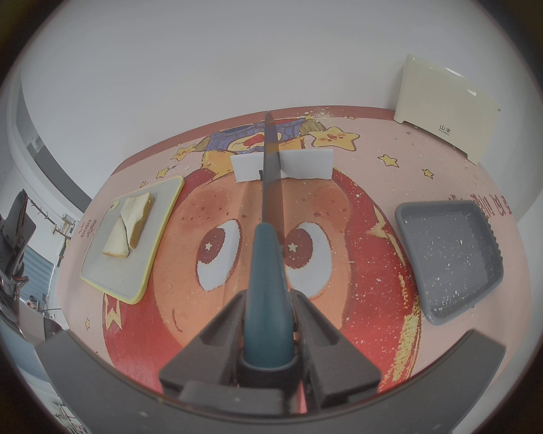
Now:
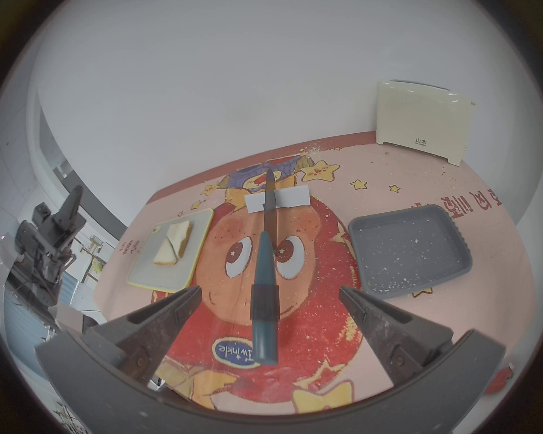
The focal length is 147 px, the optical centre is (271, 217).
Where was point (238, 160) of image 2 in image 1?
[223, 120]
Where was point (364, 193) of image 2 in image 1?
[398, 173]
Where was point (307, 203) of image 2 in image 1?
[328, 174]
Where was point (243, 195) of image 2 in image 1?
[228, 157]
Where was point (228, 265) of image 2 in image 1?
[201, 267]
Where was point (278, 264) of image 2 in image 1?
[289, 270]
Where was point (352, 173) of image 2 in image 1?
[377, 146]
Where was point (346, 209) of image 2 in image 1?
[381, 189]
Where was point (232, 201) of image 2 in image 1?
[210, 167]
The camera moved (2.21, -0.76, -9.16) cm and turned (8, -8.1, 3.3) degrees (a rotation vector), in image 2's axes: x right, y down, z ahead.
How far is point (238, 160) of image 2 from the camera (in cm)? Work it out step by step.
In image 1: (223, 120)
Lens distortion: too large to triangulate
Depth ≈ 50.5 cm
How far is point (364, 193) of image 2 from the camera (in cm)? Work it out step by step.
In image 1: (398, 173)
Lens distortion: too large to triangulate
Depth ≈ 22.3 cm
